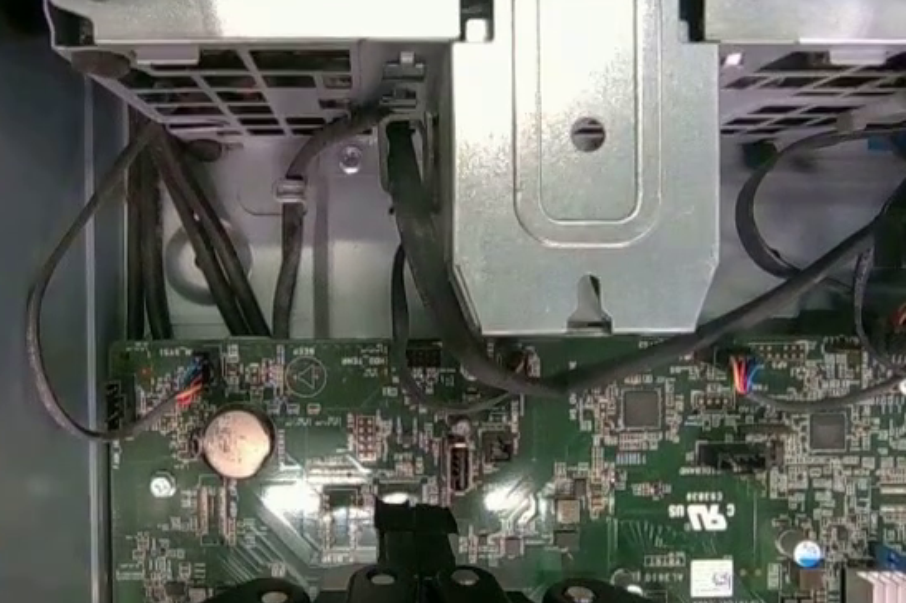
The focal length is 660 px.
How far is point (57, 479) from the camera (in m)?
0.17
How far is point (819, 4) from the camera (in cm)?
12.1
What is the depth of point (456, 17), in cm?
11.9
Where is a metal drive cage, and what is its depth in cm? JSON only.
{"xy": [583, 156], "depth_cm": 11.8}
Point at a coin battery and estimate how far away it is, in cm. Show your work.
Pixel: (237, 441)
Endpoints: (212, 467), (263, 417)
Span in the image = sqrt((263 - 212)^2 + (467 - 417)^2) = 71 px
Physical span ≈ 2.2 cm
Distance from the camera = focal length * physical span / span in the image = 660 * 2.2 / 71 = 20.5 cm
